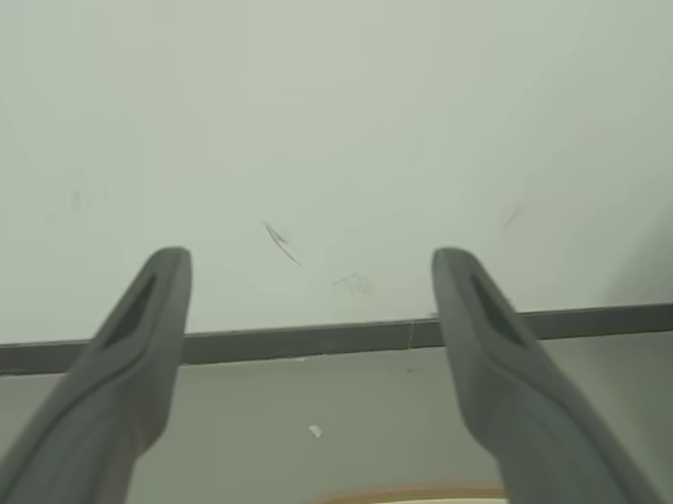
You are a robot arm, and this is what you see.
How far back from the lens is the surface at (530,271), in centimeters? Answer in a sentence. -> From the lens, the surface at (530,271) is about 71.4 cm away.
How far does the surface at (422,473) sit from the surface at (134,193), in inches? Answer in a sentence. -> From the surface at (134,193) to the surface at (422,473) it is 15.5 in.
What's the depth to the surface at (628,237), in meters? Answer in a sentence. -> From where the picture was taken, the surface at (628,237) is about 0.696 m away.
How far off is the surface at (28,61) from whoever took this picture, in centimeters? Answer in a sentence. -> The surface at (28,61) appears at a camera distance of 50.4 cm.
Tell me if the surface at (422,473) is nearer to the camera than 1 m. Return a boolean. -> True
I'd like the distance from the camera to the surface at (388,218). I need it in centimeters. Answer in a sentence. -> In this image, the depth of the surface at (388,218) is roughly 64.7 cm.
